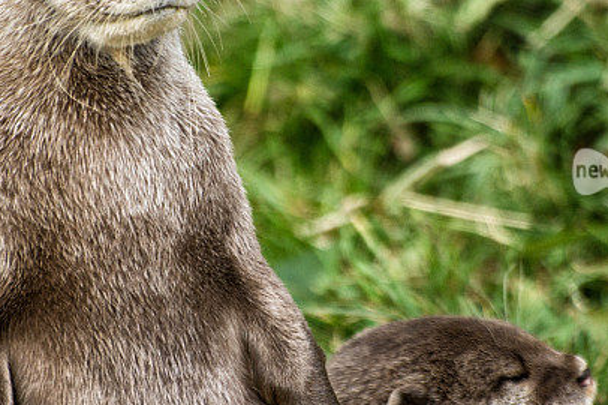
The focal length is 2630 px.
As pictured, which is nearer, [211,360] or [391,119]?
[211,360]

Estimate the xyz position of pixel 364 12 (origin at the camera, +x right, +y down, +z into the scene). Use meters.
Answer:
(0.19, -0.60, 8.38)

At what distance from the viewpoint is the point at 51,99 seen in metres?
4.21

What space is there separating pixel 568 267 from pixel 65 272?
3.51 m

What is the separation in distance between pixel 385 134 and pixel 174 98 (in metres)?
4.13

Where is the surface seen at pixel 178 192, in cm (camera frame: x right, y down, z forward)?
(-20, -2, 427)

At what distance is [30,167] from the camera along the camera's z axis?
13.7ft

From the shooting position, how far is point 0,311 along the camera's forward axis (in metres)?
4.13

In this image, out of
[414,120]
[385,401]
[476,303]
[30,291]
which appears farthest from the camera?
[414,120]

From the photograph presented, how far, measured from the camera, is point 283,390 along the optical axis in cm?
433

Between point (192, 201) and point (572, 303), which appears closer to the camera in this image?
point (192, 201)

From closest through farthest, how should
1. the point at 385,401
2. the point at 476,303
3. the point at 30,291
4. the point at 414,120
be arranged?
the point at 30,291 < the point at 385,401 < the point at 476,303 < the point at 414,120

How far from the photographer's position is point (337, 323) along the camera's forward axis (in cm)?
688

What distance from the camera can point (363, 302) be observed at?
702 cm

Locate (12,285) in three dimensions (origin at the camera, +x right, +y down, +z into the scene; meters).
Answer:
(-0.46, 0.13, 4.14)

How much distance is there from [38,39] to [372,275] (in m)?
2.86

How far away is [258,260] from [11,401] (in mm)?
525

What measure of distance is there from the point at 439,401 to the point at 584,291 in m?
2.58

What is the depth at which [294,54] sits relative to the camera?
27.4ft

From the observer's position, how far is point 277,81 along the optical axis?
8.45 m

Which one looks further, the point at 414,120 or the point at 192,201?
the point at 414,120

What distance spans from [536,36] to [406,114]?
477 mm

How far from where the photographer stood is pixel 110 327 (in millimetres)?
4210
